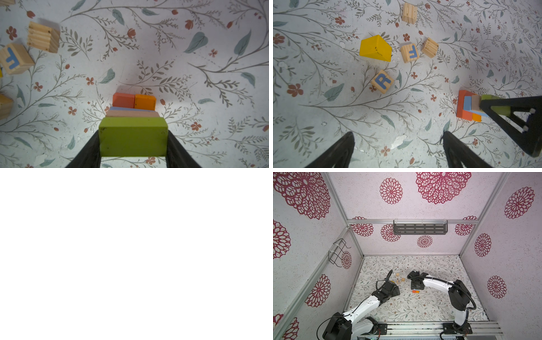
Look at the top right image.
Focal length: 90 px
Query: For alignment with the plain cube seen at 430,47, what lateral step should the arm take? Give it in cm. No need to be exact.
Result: Probably 7 cm right.
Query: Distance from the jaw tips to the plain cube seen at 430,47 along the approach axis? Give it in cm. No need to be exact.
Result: I'd say 15 cm.
